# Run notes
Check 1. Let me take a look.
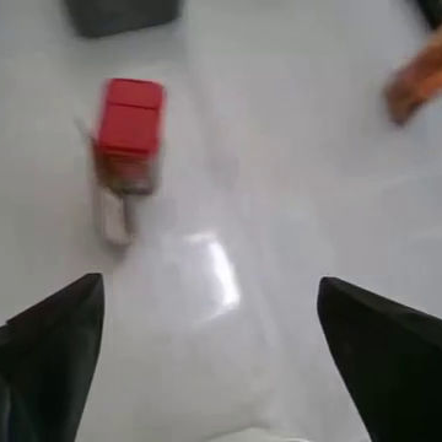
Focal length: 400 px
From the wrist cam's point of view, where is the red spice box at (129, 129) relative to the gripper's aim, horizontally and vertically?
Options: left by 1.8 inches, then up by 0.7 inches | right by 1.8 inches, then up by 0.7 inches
left by 1.8 inches, then up by 0.7 inches
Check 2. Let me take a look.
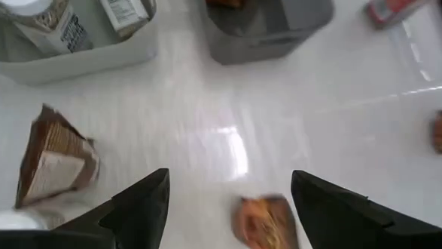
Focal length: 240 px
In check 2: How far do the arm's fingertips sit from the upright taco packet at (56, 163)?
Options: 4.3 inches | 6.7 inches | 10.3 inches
6.7 inches
